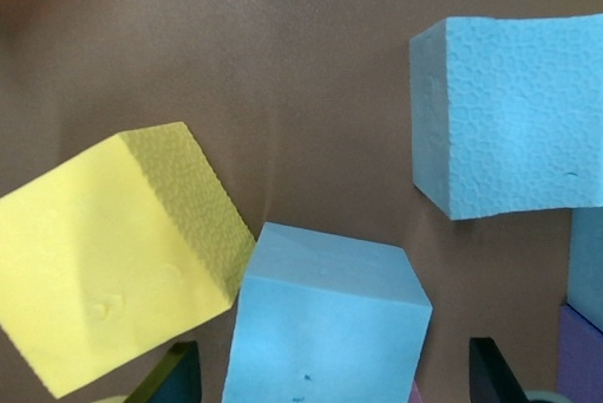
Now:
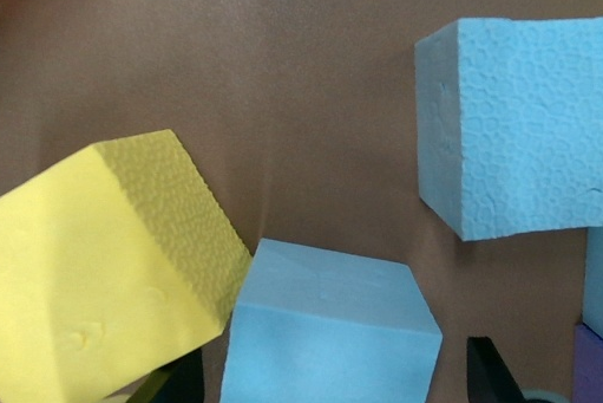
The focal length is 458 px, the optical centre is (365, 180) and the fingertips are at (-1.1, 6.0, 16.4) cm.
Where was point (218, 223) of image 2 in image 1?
[226, 210]
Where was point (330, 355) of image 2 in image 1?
[329, 325]
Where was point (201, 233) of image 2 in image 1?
[211, 217]
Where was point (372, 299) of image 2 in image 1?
[368, 276]
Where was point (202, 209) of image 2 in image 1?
[212, 196]
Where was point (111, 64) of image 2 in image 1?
[126, 58]
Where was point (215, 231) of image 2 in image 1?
[223, 216]
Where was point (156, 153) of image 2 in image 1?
[171, 143]
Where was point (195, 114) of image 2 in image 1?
[204, 105]
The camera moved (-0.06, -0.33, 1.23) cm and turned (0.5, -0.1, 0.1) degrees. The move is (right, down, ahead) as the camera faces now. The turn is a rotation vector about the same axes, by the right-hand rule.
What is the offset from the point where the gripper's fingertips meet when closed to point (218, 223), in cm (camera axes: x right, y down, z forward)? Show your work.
Same point in image 1: (226, 210)
Lens distortion: small
Without the rotation = (226, 210) rotated by (-0.5, 0.1, -0.1) degrees = (227, 214)
Shift in x = 227 - 218 = 9 px, too small to triangulate
Depth ≈ 16.5 cm
Right of the camera = (x - centre x) × depth / focal length = (218 - 365) × 16.5 / 458 = -5.3 cm
Down from the camera = (y - centre y) × depth / focal length = (223 - 180) × 16.5 / 458 = 1.5 cm
Offset = (right, down, depth) - fingertips = (-5.3, 1.5, 16.5) - (-1.1, 6.0, 16.4) = (-4.2, -4.5, 0.1) cm
Between the fingers? no
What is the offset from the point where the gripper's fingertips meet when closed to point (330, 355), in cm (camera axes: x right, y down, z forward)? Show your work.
Same point in image 1: (329, 325)
Lens distortion: small
Without the rotation = (329, 325) rotated by (-0.5, 0.1, -0.1) degrees = (330, 329)
Shift in y = 329 - 355 = -26 px
Pixels from centre = 329 - 180 = 149 px
Depth = (focal length × move down - pixels from centre × move ahead) / shift = (458 × (-0.33) - 149 × 1.23) / (-26) = (-151.14 - 183.27) / (-26) = -334.41 / (-26) = 12.9 cm
Right of the camera = (x - centre x) × depth / focal length = (330 - 365) × 12.9 / 458 = -1.0 cm
Down from the camera = (y - centre y) × depth / focal length = (355 - 180) × 12.9 / 458 = 4.9 cm
Offset = (right, down, depth) - fingertips = (-1.0, 4.9, 12.9) - (-1.1, 6.0, 16.4) = (0.1, -1.1, -3.5) cm
Between the fingers? maybe
